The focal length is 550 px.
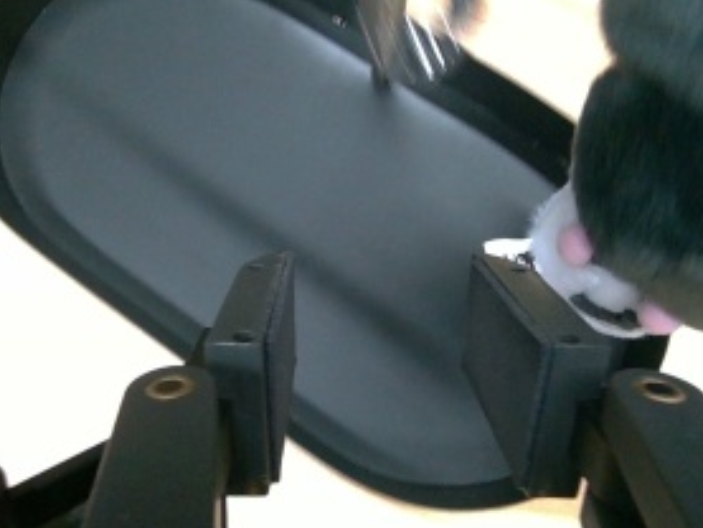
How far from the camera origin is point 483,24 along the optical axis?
0.245 metres

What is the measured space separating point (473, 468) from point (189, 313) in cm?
13.0

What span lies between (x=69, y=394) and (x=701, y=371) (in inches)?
10.04

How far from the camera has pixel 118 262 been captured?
23.1 cm

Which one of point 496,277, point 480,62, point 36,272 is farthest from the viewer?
point 36,272

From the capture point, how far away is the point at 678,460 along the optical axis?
0.194ft

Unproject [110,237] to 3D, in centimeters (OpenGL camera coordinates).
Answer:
(-10.3, 1.1, -23.2)

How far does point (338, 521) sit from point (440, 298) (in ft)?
0.318

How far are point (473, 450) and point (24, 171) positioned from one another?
0.735 feet

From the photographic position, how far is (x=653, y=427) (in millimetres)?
64

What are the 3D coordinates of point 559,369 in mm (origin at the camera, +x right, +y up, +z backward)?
(29, -14, -76)

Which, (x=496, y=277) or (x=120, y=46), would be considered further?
(x=120, y=46)

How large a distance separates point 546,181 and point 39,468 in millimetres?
240

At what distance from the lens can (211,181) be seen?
23.4 centimetres

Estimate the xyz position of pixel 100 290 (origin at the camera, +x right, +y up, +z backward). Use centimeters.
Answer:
(-10.6, -1.1, -22.8)

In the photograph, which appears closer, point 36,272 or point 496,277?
point 496,277

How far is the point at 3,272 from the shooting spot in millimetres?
233

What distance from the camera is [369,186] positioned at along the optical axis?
0.232 m

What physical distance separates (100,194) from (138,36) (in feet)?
0.241

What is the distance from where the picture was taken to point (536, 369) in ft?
0.254

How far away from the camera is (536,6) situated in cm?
24.6

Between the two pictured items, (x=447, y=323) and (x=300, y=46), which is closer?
(x=447, y=323)

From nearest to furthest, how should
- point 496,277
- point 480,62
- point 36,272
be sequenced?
point 496,277 < point 480,62 < point 36,272
